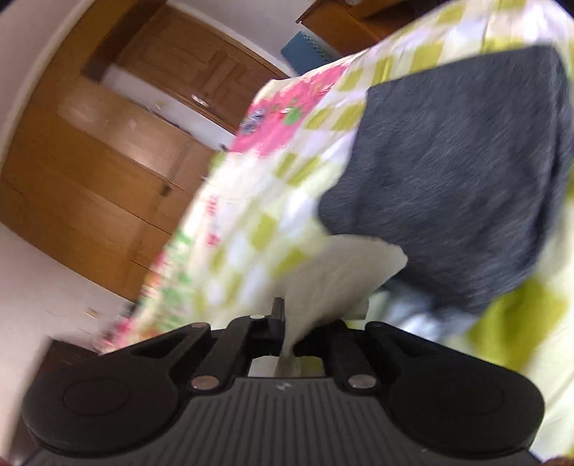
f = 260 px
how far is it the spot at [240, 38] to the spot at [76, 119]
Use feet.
5.9 feet.
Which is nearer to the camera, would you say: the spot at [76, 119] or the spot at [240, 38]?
The spot at [76, 119].
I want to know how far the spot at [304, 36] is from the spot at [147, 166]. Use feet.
5.5 feet.
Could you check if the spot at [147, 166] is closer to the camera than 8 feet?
Yep.
